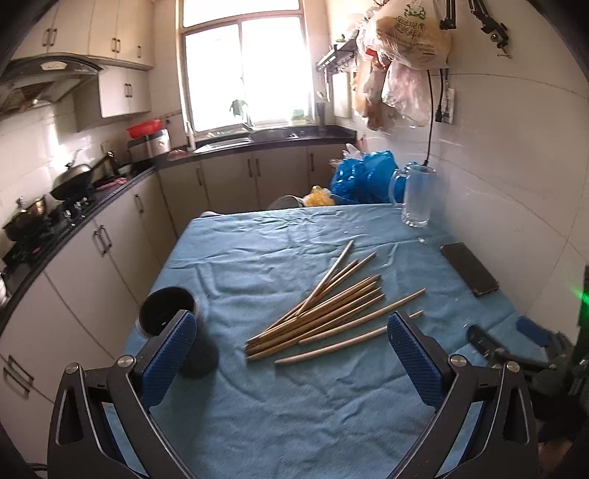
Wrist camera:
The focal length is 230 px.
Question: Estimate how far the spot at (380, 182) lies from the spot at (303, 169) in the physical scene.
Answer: 32.3 inches

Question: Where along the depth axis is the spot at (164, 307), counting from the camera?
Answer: 9.6 inches

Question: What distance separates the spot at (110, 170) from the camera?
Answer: 49.5 inches

